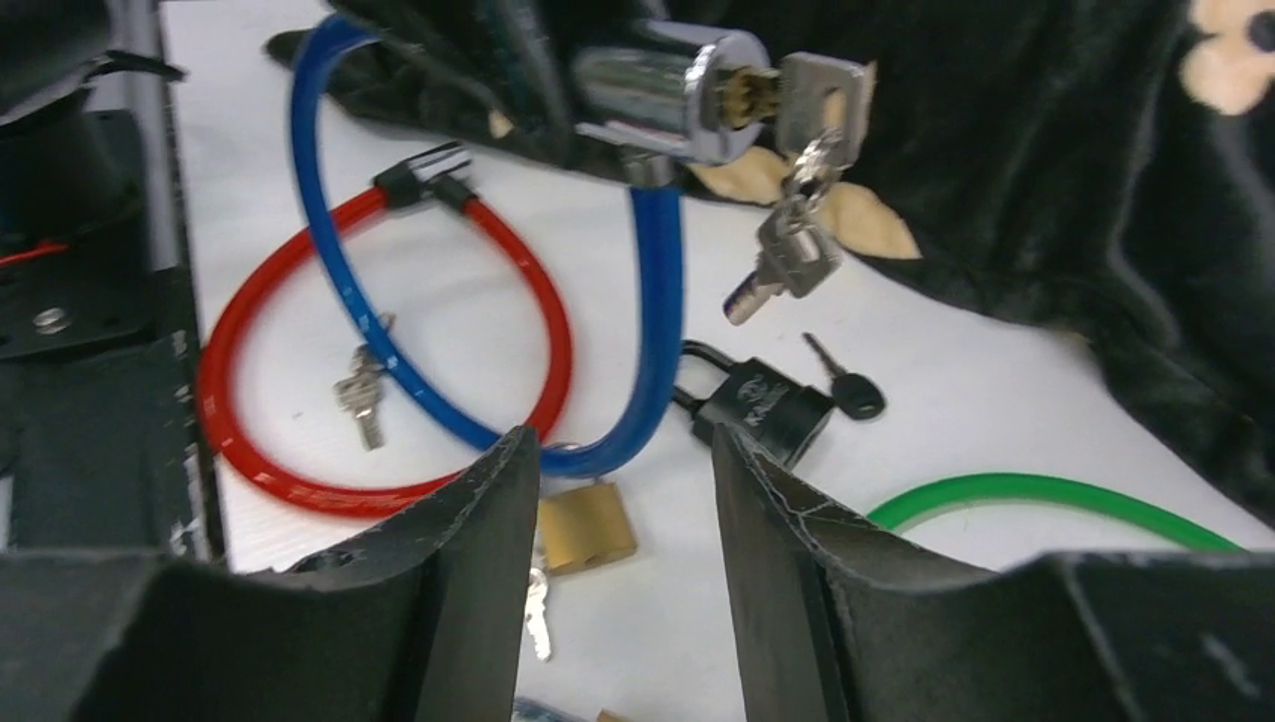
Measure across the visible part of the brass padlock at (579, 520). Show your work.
True size ≈ 3.3 cm
Edges: (569, 490), (595, 566)
Apparent size = √((595 - 569)² + (566 - 490)²) = 80 px
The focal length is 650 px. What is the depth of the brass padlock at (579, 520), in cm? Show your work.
Distance from the camera = focal length · true size / apparent size = 650 · 3.3 / 80 = 26.8 cm
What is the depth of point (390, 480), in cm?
27.6
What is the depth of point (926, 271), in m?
0.41
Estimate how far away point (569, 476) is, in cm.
23.9
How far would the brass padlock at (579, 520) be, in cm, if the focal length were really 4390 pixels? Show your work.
Distance from the camera = focal length · true size / apparent size = 4390 · 3.3 / 80 = 181.1 cm
